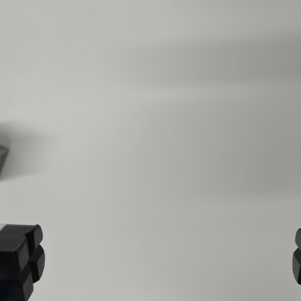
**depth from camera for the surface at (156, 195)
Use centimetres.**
about 45.5 cm

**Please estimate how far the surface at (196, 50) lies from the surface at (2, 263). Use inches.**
about 14.4 in

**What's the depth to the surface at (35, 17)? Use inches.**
about 16.1 in

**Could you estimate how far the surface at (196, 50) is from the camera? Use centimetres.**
about 40.7 cm

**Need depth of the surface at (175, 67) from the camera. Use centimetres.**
about 41.3 cm

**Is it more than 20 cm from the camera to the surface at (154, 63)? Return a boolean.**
true

